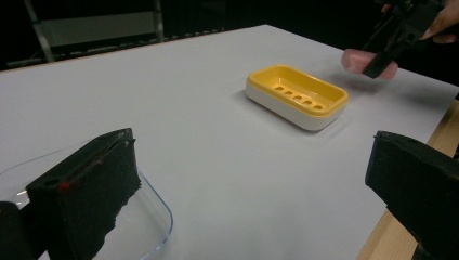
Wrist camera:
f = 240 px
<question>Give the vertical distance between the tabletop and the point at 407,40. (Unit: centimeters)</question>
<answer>10.1</answer>
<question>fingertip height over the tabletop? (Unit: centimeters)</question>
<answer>10.7</answer>
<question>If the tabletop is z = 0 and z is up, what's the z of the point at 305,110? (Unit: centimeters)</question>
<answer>3.3</answer>
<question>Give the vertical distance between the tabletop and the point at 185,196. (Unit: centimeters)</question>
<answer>0.0</answer>
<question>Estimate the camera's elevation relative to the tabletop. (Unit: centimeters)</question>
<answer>18.1</answer>
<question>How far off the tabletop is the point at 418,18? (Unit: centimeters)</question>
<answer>12.7</answer>
